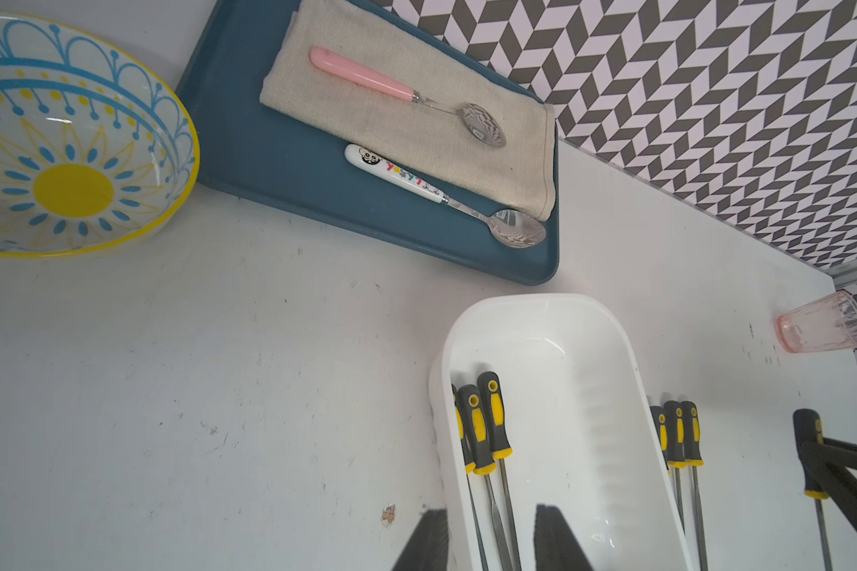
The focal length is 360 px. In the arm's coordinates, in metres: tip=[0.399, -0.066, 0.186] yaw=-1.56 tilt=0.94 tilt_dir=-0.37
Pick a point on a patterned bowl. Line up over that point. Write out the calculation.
Patterned bowl: pixel (61, 139)
Spot straight below the gripper: (350, 480)
Offset right in the picture ≈ -0.197 m
Offset up in the picture ≈ 0.188 m
Picture right, in the arm's axes = (cos(yaw), sin(yaw)) = (cos(-1.56), sin(-1.56)) = (0.011, -1.000)
Picture up, in the arm's axes = (-sin(yaw), cos(yaw)) = (1.000, 0.011)
Move = offset right × picture right + offset up × picture up = -0.197 × (0.011, -1.000) + 0.188 × (1.000, 0.011) = (0.186, 0.199) m
New position = tip + move = (0.399, -0.066) + (0.186, 0.199) = (0.585, 0.133) m
Length of the move = √(0.186² + 0.199²) = 0.272 m
Already lined up (within 0.02 m)? 0.272 ≥ 0.02, so no
